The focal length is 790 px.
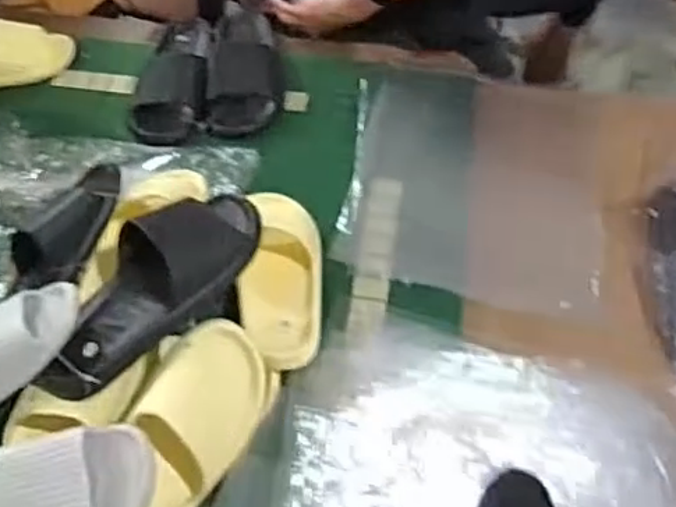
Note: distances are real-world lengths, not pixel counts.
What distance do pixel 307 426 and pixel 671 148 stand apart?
57.8cm

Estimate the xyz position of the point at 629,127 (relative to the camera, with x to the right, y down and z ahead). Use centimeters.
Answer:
(35.9, -16.6, 105.6)

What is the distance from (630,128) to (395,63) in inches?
12.25

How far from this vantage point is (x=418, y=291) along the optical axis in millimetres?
896

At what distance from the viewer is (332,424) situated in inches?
29.47

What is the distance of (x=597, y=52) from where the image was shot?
1.791 metres

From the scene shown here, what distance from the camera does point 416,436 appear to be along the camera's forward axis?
0.770 metres

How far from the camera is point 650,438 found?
794 millimetres

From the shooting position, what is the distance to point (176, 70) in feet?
3.410

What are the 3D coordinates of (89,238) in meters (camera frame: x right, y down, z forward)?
(-0.271, -0.016, 0.834)

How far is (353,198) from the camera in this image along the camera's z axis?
972 millimetres

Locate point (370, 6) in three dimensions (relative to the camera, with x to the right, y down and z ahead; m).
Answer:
(0.042, -0.343, 1.074)

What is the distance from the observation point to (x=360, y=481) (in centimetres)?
73.8

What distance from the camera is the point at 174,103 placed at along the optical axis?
103.2 centimetres
